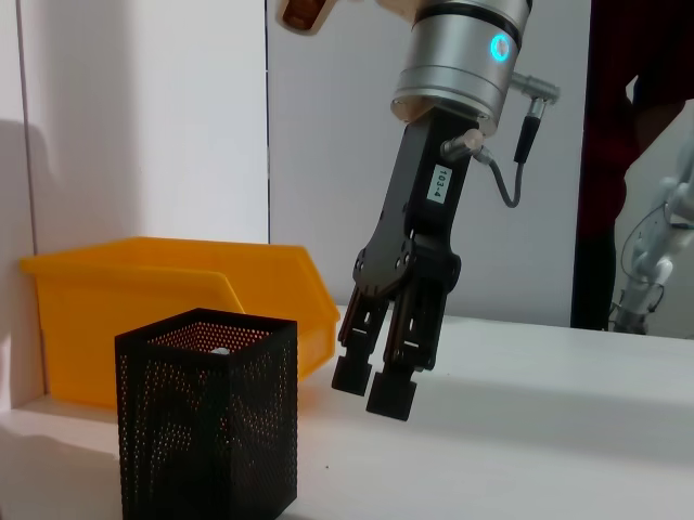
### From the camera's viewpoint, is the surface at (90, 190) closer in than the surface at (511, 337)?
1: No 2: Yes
2

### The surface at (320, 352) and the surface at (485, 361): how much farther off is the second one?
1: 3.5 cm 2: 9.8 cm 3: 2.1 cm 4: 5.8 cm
2

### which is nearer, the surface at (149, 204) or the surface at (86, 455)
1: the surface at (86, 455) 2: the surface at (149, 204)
1

